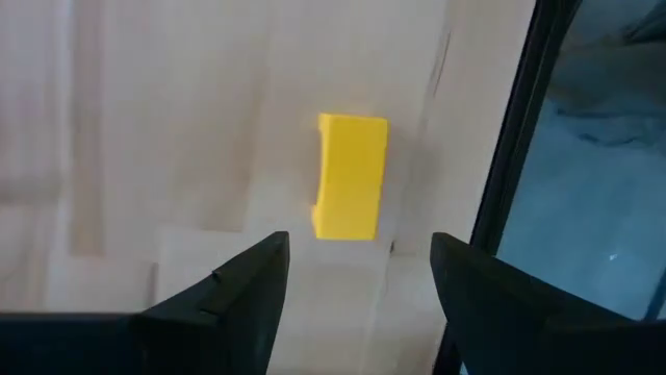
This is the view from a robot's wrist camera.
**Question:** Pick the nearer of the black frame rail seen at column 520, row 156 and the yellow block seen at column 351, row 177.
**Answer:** The yellow block is nearer the lens.

